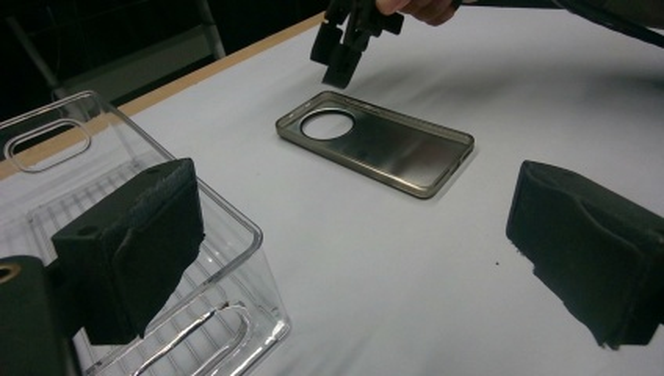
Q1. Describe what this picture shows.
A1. A see-through grey phone case lies on a white table between two open dark gripper jaws, with a clear plastic bin on the left and a hand by another dark gripper-like device at the top.

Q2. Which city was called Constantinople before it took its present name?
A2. Istanbul, in Turkey, was formerly called Constantinople.

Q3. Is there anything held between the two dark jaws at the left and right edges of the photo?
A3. No, the jaws are wide open and nothing is held between them.

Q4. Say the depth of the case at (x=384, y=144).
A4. About 11.6 in.

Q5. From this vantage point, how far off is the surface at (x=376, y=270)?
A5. About 8.1 in.

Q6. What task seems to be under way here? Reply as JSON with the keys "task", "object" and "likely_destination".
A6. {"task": "probably picking up an item and putting it in a container", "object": "translucent grey phone case", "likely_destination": "clear plastic bin"}

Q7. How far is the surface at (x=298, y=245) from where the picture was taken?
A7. About 8.9 in.

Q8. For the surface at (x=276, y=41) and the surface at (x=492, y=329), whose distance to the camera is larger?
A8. The surface at (x=276, y=41).

